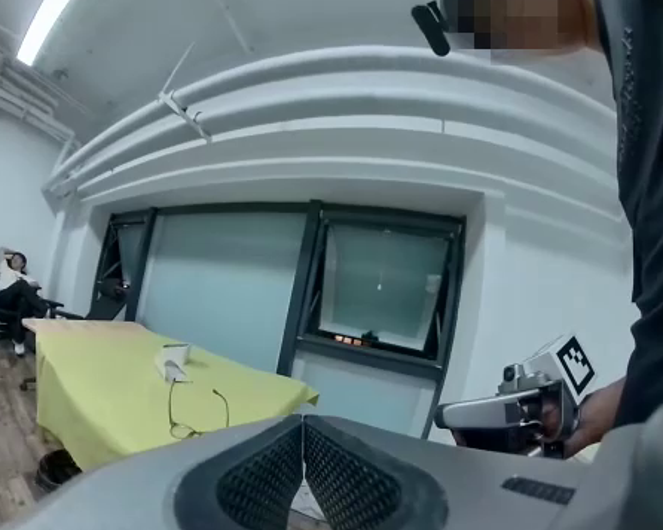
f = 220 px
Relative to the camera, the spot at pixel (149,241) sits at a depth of 1.84 m.
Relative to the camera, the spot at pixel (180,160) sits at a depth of 1.46 m.
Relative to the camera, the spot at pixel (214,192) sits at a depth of 1.54 m.
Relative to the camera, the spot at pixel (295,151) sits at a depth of 1.34 m.
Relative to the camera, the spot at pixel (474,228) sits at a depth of 1.14 m.
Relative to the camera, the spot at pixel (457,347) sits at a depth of 1.05 m.
